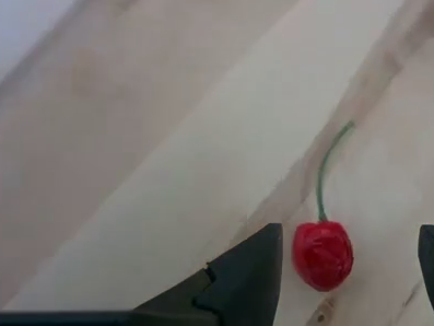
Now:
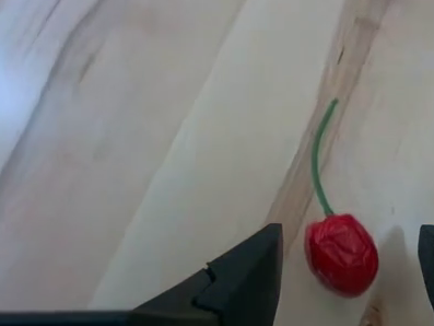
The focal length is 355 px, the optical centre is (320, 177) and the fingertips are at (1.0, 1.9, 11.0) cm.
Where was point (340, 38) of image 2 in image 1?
[367, 68]
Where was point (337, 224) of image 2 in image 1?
[328, 231]
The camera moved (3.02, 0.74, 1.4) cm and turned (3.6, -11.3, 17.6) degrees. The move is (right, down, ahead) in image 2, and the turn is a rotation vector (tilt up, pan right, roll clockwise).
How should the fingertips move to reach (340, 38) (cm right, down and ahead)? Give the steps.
Same point in image 1: (367, 68)
Lens distortion: small
Without the rotation = (367, 68) rotated by (-3.6, 11.3, -17.6) degrees = (405, 68)
Disparity in x = 405 − 340 = 65 px
Pixels from centre = 405 − 320 = 85 px
Depth = (focal length × move right − pixels from centre × move ahead) / disparity = (355 × 3.02 − 85 × 1.4) / 65 = (1072.1 − 119) / 65 = 953.1 / 65 = 14.7 cm
Right of the camera = (x − centre x) × depth / focal length = (340 − 320) × 14.7 / 355 = 0.8 cm
Down from the camera = (y − centre y) × depth / focal length = (38 − 177) × 14.7 / 355 = -5.8 cm
Offset = (right, down, depth) − fingertips = (0.8, -5.8, 14.7) − (1.0, 1.9, 11.0) = (-0.2, -7.7, 3.7) cm
Is that point where the fingertips would close? no
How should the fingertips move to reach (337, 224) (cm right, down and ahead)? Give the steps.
Same point in image 1: (328, 231)
Lens distortion: small
Without the rotation = (328, 231) rotated by (-3.6, 11.3, -17.6) degrees = (419, 240)
Disparity in x = 419 − 337 = 82 px
Pixels from centre = 419 − 320 = 99 px
Depth = (focal length × move right − pixels from centre × move ahead) / disparity = (355 × 3.02 − 99 × 1.4) / 82 = (1072.1 − 138.6) / 82 = 933.5 / 82 = 11.4 cm
Right of the camera = (x − centre x) × depth / focal length = (337 − 320) × 11.4 / 355 = 0.5 cm
Down from the camera = (y − centre y) × depth / focal length = (224 − 177) × 11.4 / 355 = 1.5 cm
Offset = (right, down, depth) − fingertips = (0.5, 1.5, 11.4) − (1.0, 1.9, 11.0) = (-0.5, -0.4, 0.4) cm
Is that point where the fingertips would close? maybe
